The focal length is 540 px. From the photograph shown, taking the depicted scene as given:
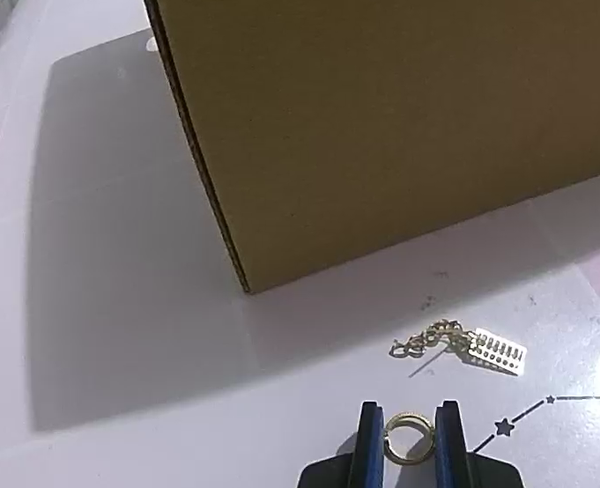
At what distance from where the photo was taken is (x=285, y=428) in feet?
0.424

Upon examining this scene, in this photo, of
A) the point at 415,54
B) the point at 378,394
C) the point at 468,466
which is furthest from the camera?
the point at 378,394

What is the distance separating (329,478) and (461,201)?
0.315ft

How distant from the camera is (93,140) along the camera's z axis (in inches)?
8.70

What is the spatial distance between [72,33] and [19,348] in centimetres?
23.4

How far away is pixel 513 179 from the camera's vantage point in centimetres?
15.4

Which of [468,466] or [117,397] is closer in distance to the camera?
[468,466]

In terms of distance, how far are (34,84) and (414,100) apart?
0.241m

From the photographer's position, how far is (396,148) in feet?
0.431

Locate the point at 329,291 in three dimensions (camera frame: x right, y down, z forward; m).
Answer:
(0.009, 0.013, 0.154)

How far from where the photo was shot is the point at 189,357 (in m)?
0.146

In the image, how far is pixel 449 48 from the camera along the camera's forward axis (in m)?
0.112

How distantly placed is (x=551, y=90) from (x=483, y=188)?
0.037 meters

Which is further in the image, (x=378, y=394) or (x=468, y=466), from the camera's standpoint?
(x=378, y=394)

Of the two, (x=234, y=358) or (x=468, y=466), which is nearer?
(x=468, y=466)

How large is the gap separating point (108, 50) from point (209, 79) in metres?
0.212

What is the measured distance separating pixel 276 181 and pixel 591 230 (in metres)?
0.102

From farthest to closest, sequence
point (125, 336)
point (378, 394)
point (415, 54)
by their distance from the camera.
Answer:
point (125, 336) → point (378, 394) → point (415, 54)

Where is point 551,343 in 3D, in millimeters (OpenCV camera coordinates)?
(67, 26, 132)

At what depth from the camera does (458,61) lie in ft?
0.379

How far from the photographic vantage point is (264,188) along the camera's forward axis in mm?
129

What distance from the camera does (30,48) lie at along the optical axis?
309 mm

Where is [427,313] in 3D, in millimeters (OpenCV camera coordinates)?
(35, 19, 145)
